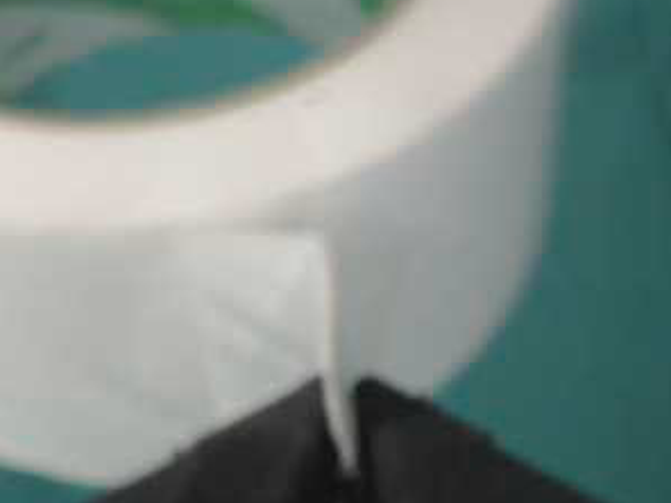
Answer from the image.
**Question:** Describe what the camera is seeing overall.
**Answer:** A blurry close-up shows a large white roll, which looks like tape, on a teal surface. Its loose end sticks out and sits between two dark gripper fingertips at the bottom of the view. Some green and pale shapes can be seen near the top left.

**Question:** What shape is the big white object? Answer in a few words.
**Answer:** A ring with an open center

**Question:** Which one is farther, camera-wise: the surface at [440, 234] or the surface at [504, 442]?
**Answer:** surface at [504, 442]

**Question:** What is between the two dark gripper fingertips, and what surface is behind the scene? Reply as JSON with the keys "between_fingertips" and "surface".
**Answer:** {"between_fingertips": "the loose end of the white roll", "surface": "a teal surface"}

